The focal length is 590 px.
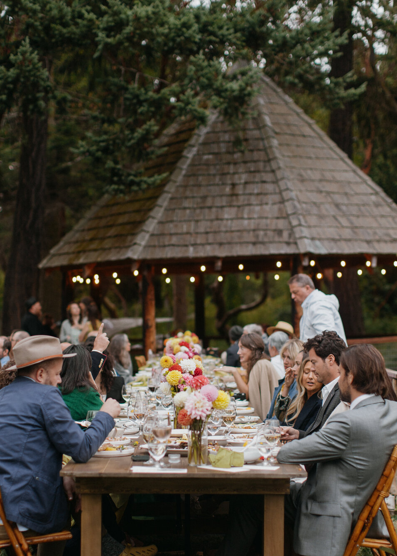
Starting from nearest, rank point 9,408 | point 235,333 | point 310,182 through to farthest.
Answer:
point 9,408 < point 235,333 < point 310,182

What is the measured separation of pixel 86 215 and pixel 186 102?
350 cm

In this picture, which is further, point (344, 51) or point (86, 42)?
point (344, 51)

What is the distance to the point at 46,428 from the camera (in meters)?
3.43

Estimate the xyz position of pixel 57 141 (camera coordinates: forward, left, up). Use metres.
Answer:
(13.86, 3.32, 3.19)

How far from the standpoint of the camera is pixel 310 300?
6.60 m

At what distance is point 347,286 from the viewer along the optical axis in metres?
15.2

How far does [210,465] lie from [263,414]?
235 cm

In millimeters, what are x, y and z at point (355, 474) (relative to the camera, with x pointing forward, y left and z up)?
(3431, -923, -1158)

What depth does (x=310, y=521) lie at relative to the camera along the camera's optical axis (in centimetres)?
348

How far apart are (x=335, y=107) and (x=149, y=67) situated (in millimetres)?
3881

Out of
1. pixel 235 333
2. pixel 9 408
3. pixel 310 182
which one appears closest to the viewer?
pixel 9 408

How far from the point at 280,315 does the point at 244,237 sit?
1359 cm

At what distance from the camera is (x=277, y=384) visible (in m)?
5.82

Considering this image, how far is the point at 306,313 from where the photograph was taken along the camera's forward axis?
6.62 metres

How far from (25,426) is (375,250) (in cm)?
790

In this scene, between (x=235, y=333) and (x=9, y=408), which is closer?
(x=9, y=408)

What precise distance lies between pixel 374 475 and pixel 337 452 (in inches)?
11.1

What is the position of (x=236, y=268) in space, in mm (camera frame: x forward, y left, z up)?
(13348, -869, 207)

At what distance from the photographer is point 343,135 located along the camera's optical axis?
14949mm

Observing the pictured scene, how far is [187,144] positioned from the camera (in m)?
11.7

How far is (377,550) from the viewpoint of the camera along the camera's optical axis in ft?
13.6

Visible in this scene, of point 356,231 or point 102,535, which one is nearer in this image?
point 102,535
